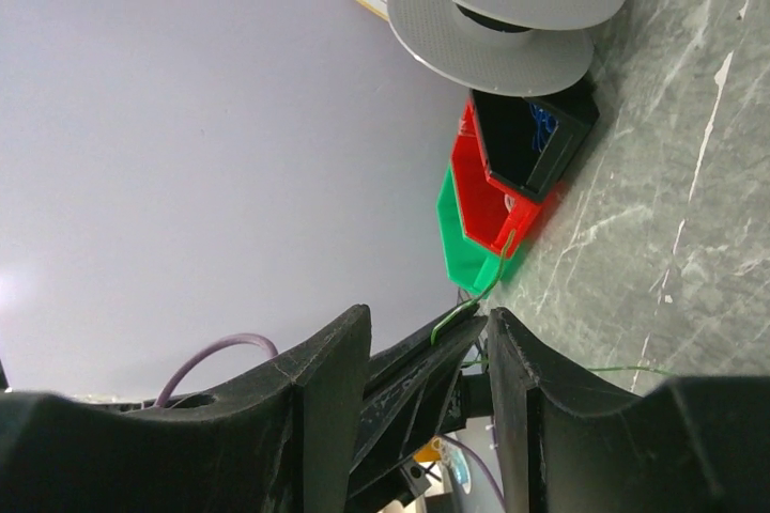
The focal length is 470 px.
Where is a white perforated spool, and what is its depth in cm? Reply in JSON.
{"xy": [528, 63], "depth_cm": 40.4}
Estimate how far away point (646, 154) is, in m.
0.380
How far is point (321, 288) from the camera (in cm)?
88.1
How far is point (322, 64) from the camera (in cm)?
72.1
